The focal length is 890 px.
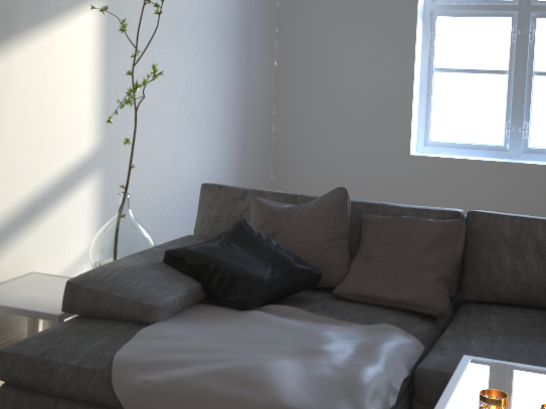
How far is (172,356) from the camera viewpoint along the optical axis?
2.48 m

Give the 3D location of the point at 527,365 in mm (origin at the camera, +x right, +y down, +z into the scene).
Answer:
(656, 413, 2353)

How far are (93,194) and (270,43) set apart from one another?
223cm

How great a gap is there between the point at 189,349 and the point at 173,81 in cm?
229

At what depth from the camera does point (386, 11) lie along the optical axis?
5563 mm

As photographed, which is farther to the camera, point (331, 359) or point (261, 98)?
point (261, 98)

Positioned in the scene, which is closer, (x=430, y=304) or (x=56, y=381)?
(x=56, y=381)

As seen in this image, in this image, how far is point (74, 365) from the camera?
2.47m

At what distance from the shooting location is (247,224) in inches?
129

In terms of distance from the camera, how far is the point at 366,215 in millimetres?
3378

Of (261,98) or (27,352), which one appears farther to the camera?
(261,98)

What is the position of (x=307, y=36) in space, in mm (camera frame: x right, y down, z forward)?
(223, -1096, 5772)

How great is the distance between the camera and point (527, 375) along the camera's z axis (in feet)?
7.48

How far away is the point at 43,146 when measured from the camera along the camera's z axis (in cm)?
356

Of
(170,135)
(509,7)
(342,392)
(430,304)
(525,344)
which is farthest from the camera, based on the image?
(509,7)

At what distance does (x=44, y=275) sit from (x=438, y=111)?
10.5ft

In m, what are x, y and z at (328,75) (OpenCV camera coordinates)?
(0.36, -0.84, 5.76)

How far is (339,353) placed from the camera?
8.41ft

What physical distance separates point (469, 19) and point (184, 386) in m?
3.97

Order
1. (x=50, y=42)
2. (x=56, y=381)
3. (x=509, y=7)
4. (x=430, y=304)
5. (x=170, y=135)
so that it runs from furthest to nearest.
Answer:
(x=509, y=7)
(x=170, y=135)
(x=50, y=42)
(x=430, y=304)
(x=56, y=381)

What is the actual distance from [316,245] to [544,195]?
8.40ft

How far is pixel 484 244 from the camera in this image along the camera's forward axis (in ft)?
10.7

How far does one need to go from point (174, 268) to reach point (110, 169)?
1147 mm
